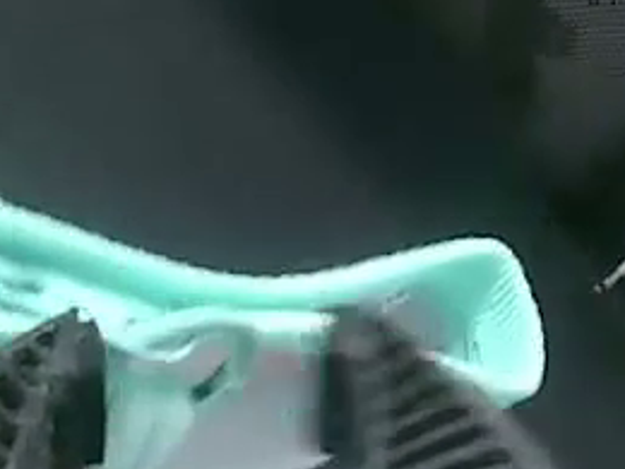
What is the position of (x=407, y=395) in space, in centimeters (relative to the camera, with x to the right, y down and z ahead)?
(1.0, 1.6, 11.6)

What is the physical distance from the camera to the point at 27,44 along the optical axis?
43.4 centimetres

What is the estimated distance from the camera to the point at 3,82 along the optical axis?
0.415 m

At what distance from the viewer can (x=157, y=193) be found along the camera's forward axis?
424 mm

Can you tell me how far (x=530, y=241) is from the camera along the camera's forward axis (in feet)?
1.705

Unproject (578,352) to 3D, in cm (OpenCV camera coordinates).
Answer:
(11.3, 5.0, 48.9)

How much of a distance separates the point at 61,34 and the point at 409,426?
1.215 ft

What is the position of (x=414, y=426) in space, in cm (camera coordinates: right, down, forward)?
(1.0, 1.9, 11.1)

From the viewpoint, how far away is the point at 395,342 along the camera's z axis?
125 millimetres

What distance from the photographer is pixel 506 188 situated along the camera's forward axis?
534 millimetres

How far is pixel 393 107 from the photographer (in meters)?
0.531

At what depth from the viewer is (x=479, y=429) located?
4.32 inches

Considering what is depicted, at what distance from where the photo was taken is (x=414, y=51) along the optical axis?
56.8 centimetres

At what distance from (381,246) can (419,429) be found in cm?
35.9
